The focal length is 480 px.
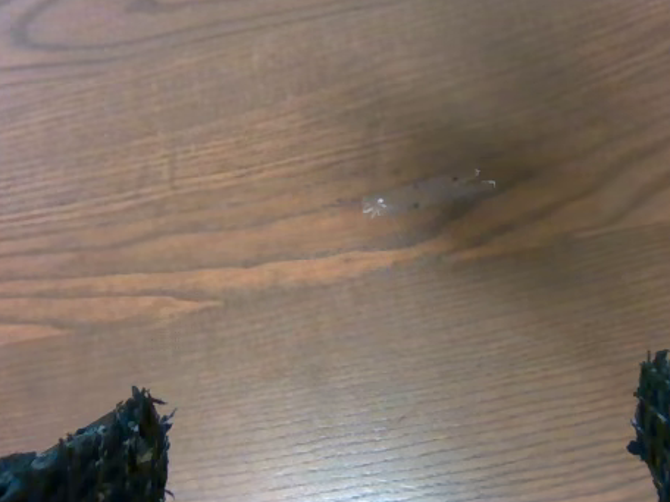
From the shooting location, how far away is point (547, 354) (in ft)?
0.832

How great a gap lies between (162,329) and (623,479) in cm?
27.6

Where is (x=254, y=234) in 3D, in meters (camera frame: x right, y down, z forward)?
(-0.050, -0.011, 0.311)

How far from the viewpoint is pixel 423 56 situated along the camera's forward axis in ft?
1.037

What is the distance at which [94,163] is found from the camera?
0.352 m

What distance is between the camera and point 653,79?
277 millimetres

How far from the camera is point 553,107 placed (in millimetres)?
287

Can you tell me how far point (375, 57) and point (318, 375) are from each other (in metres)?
0.212

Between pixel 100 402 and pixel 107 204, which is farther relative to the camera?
pixel 107 204

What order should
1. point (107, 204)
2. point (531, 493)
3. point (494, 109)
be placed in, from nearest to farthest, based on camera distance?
point (531, 493) → point (494, 109) → point (107, 204)

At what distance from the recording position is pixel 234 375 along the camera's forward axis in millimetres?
291

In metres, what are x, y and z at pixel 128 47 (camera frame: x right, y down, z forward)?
(-0.153, -0.152, 0.371)

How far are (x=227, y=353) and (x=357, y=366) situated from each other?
0.265ft

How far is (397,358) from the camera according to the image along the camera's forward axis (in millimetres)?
272

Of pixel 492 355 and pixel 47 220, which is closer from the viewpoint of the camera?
pixel 492 355

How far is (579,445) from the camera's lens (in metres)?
0.239

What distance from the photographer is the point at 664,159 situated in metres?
0.264

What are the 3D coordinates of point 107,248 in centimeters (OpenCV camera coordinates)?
(-14.9, -0.1, 33.2)

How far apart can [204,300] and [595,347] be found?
233 millimetres

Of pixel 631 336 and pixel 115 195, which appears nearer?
pixel 631 336

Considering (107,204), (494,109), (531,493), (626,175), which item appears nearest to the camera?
(531,493)

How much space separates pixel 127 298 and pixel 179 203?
2.76 inches

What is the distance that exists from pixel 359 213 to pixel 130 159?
16.9cm
